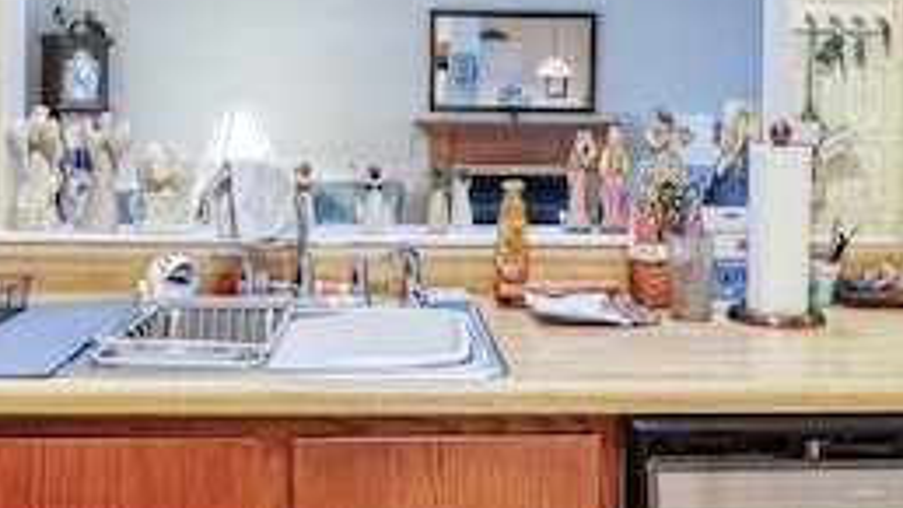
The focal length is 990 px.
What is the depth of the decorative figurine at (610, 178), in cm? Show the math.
Edges: (614, 124), (611, 233)
True size ≈ 21.5 cm
Size in the image = √((614 - 611)² + (233 - 124)²) = 109 px
Depth = focal length × true size / size in the image = 990 × 21.5 / 109 = 195.3 cm
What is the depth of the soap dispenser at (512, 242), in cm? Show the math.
Edges: (512, 179), (512, 306)
True size ≈ 23.0 cm
Size in the image = 306 - 179 = 127 px
Depth = focal length × true size / size in the image = 990 × 23.0 / 127 = 179.3 cm
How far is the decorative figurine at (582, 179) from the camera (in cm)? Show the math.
Edges: (583, 127), (580, 231)
True size ≈ 20.6 cm
Size in the image = √((583 - 580)² + (231 - 127)²) = 104 px
Depth = focal length × true size / size in the image = 990 × 20.6 / 104 = 196.1 cm
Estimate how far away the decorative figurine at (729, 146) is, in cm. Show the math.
Edges: (740, 98), (724, 208)
True size ≈ 21.0 cm
Size in the image = √((740 - 724)² + (208 - 98)²) = 111 px
Depth = focal length × true size / size in the image = 990 × 21.0 / 111 = 187.3 cm
